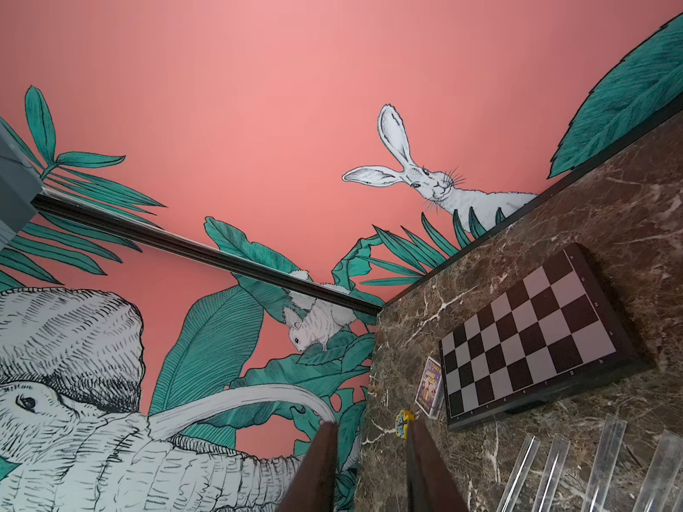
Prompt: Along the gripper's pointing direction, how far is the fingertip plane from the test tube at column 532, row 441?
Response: Close to 162 mm.

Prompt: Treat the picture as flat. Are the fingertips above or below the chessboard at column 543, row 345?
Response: The fingertips appear below the chessboard at column 543, row 345 in the picture.

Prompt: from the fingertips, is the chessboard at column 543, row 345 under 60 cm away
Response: Yes.

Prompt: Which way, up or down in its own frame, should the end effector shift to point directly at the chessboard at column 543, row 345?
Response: Go down.

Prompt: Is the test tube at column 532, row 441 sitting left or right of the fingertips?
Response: Right for the test tube at column 532, row 441.

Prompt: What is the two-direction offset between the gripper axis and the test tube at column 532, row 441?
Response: Go 197 mm right and 250 mm down.

